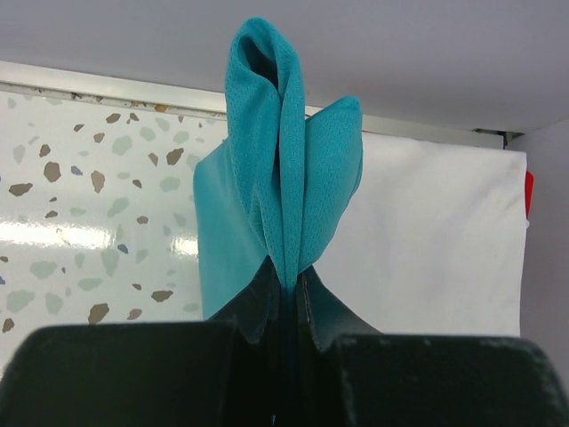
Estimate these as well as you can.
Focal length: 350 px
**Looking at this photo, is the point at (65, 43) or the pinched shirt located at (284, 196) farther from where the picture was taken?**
the point at (65, 43)

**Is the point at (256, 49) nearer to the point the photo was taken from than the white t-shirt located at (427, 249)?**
yes

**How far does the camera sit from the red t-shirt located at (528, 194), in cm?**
34.4 cm

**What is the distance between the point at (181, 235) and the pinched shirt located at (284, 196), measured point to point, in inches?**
9.8 in

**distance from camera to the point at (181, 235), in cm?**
33.8 cm

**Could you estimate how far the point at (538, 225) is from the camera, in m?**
0.396 m

